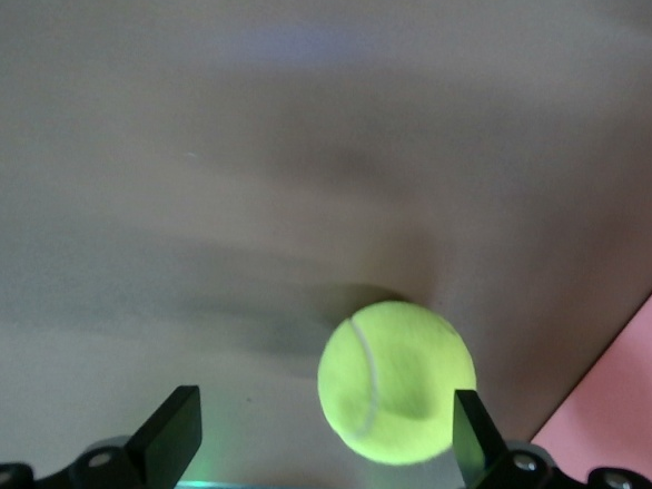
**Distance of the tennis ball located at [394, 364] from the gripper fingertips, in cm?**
Approx. 2.8 cm

